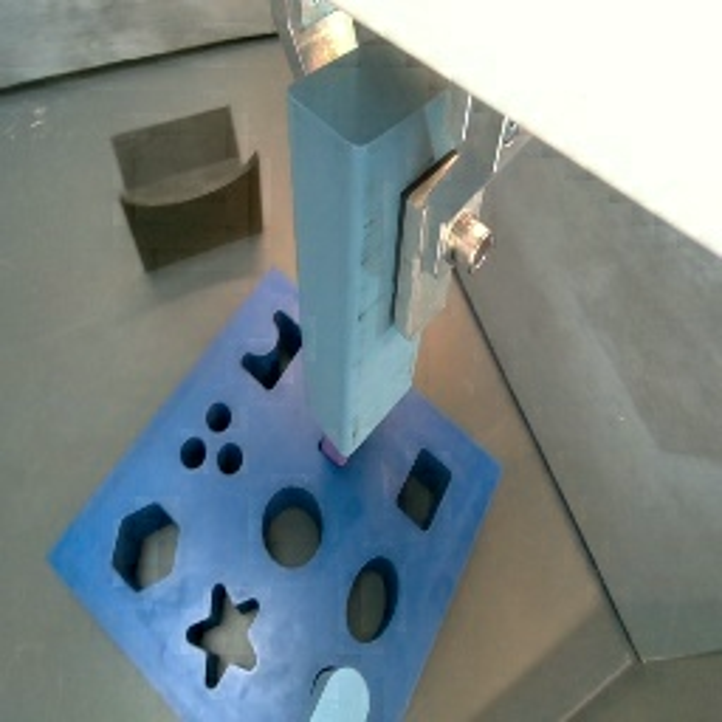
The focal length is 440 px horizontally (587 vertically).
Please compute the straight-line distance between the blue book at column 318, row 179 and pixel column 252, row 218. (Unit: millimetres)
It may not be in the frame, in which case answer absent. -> absent
At what distance from the camera does pixel column 590, row 475 appear in millimetres? -> 377 mm
At what distance from the camera does pixel column 139, row 531 appear in millimetres? -> 318 mm
Find the board. Give the pixel, then the depth in millimetres. It may not be in the frame, in which case answer absent. -> column 170, row 509, 301 mm
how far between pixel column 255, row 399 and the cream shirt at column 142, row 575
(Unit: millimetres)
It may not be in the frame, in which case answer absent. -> absent
